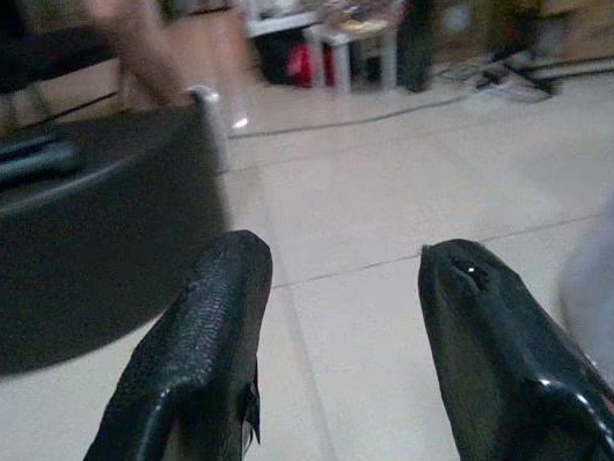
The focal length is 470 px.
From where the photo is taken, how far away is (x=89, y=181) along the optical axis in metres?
0.830

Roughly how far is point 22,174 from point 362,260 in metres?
0.684

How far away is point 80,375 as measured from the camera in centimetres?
90.5

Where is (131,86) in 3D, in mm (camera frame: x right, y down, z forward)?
(-466, -385, 1257)

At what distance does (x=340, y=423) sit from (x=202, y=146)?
2.051 feet

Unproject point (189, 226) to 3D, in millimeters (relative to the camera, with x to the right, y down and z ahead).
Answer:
(-250, -9, 1016)

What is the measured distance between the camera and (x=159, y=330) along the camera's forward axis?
66mm

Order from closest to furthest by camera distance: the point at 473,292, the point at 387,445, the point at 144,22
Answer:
1. the point at 473,292
2. the point at 387,445
3. the point at 144,22

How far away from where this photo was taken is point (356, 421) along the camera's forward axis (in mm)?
742

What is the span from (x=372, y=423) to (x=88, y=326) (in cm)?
55.7

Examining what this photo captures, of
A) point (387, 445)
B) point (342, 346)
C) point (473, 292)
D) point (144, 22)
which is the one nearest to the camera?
point (473, 292)

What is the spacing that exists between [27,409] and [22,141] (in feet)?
1.595

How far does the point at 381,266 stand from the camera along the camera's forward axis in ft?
3.384

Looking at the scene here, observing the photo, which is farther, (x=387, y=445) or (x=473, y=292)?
(x=387, y=445)

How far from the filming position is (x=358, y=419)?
74.3 centimetres

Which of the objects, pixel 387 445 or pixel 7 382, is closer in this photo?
pixel 387 445

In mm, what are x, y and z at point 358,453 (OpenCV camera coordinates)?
(76, 326, 697)

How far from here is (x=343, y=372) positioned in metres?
0.821

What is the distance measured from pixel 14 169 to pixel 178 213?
0.299 metres

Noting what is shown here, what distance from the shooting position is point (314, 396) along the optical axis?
2.592 ft

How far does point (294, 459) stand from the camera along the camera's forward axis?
27.66 inches

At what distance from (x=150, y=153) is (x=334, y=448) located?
0.603 m
